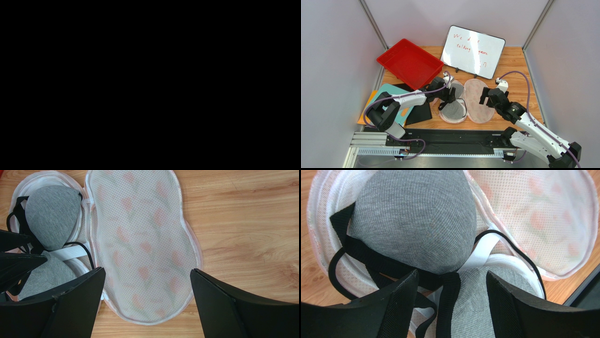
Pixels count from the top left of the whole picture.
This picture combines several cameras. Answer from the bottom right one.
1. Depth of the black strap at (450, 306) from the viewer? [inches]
Around 6.0 inches.
